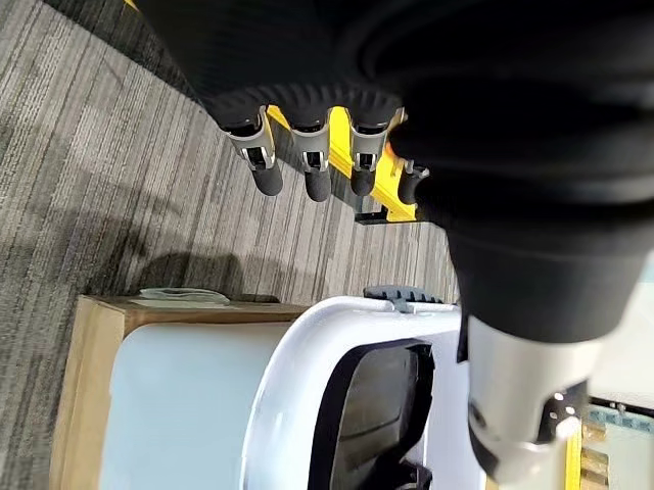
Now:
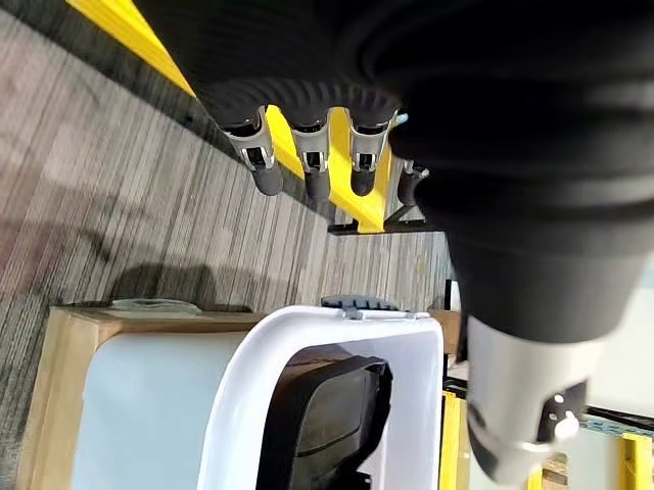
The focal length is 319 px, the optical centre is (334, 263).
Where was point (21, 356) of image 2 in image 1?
[51, 345]
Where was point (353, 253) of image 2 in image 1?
[380, 243]
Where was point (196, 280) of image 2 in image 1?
[224, 269]
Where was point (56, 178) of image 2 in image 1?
[81, 162]
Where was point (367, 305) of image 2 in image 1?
[412, 297]
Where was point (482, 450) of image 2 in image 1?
on the gripper
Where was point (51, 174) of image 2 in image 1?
[76, 158]
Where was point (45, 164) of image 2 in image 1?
[70, 149]
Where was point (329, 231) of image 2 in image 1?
[356, 220]
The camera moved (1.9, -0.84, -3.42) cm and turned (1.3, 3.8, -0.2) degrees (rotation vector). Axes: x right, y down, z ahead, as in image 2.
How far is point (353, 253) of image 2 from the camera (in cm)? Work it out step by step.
In image 1: (380, 243)
Lens distortion: small
With the camera's turn undone = (380, 243) rotated by (-1.3, -3.8, 0.2) degrees = (359, 251)
Parallax in x = 359 - 353 = 6 px, too small to triangulate
Estimated depth: about 116.5 cm
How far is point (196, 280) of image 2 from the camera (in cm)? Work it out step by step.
In image 1: (224, 269)
Lens distortion: small
With the camera's turn undone = (224, 269) rotated by (-1.3, -3.8, 0.2) degrees = (200, 276)
Parallax in x = 200 - 196 = 4 px, too small to triangulate
Estimated depth: about 65.8 cm
